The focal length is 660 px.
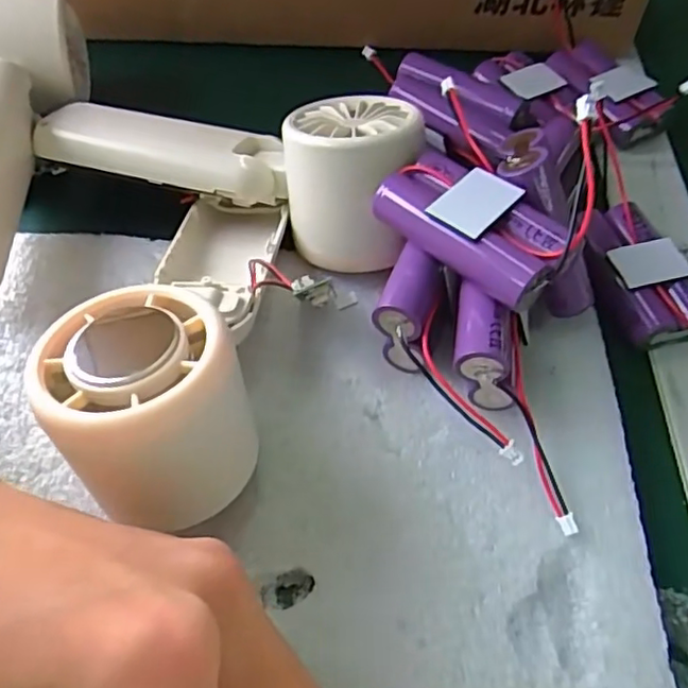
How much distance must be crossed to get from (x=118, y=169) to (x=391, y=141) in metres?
0.118

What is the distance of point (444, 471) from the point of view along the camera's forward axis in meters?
0.227

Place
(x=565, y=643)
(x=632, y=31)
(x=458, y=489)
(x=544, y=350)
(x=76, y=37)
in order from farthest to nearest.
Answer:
(x=632, y=31), (x=76, y=37), (x=544, y=350), (x=458, y=489), (x=565, y=643)

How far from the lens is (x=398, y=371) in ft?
0.809

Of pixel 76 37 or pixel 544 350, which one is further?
pixel 76 37

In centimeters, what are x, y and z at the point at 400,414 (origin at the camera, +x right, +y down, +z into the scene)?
(2.1, 2.6, 24.0)

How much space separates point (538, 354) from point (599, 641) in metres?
0.101

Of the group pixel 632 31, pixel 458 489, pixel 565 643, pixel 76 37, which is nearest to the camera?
pixel 565 643

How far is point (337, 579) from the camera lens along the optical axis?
208 millimetres

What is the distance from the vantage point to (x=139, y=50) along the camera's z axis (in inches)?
14.52

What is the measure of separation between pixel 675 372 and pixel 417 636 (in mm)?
152

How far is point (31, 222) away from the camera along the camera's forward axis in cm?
28.7

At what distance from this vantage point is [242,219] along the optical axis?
29.5 centimetres

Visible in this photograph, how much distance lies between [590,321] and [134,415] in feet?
0.600

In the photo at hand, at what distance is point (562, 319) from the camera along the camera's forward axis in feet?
0.859

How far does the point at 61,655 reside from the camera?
12.7cm

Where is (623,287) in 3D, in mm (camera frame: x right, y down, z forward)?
(113, -23, 266)

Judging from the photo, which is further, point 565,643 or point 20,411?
point 20,411

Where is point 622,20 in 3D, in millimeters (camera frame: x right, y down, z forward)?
(152, -176, 358)

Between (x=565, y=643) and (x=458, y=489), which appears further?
(x=458, y=489)

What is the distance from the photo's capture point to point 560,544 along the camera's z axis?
0.215m

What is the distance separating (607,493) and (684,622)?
4.6 cm

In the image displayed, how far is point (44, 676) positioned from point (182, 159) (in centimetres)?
20.0
